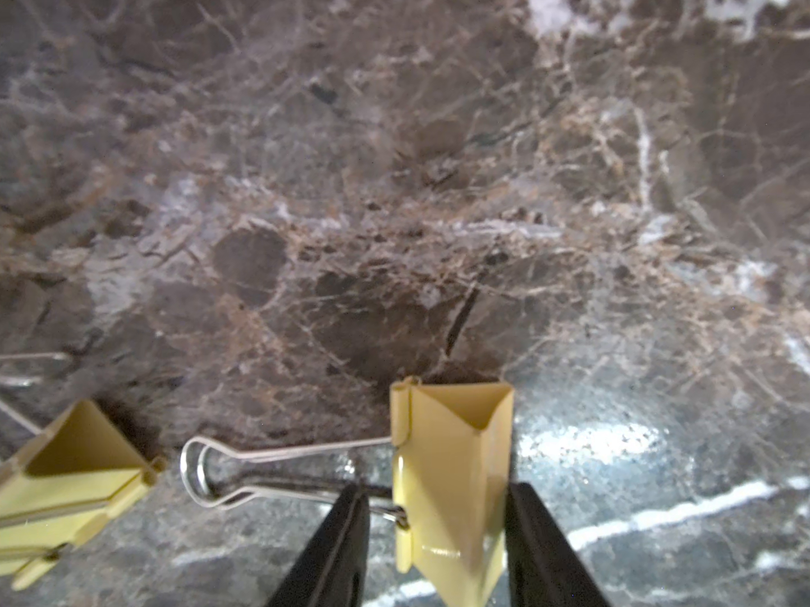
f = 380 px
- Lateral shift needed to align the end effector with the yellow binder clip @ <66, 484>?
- left 3.2in
